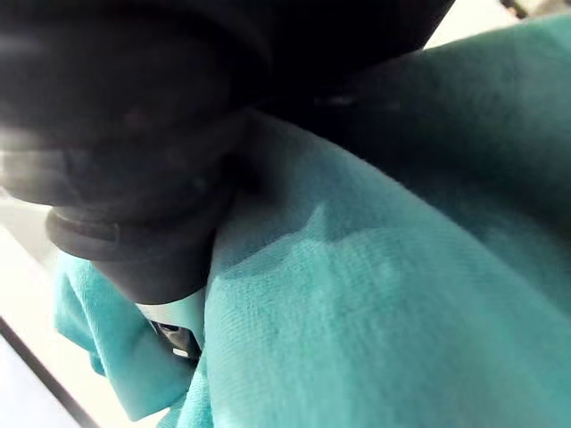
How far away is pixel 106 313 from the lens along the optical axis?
90 millimetres

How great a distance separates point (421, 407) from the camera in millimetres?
38

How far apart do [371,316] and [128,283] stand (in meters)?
0.053

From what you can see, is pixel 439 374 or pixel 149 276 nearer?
pixel 439 374

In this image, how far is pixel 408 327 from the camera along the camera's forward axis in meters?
0.043

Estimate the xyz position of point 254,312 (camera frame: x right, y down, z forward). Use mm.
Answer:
(-5, 18, 54)

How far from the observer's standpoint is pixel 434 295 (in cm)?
4.7

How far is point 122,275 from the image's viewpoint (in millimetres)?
60

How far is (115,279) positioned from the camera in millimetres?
61

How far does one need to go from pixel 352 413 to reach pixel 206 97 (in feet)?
0.185

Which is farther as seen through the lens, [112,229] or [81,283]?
[81,283]

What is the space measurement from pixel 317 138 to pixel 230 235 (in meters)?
0.029

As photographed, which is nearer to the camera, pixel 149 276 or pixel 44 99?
pixel 44 99

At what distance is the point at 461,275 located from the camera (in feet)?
0.162

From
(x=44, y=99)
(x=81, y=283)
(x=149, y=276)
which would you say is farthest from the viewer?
(x=81, y=283)

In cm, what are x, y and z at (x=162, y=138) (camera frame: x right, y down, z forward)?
(-2.0, -1.5, 4.7)

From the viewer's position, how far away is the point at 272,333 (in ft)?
0.167

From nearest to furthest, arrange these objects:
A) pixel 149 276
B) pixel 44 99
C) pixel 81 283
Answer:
pixel 44 99 → pixel 149 276 → pixel 81 283

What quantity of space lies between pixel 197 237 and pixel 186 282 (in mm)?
14

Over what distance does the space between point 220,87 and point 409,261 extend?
4.7 centimetres

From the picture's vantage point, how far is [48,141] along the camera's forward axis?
0.040 meters

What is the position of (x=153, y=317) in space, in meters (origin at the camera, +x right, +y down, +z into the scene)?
(-0.034, 0.026, 0.075)

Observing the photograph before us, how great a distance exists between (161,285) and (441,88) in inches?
3.07
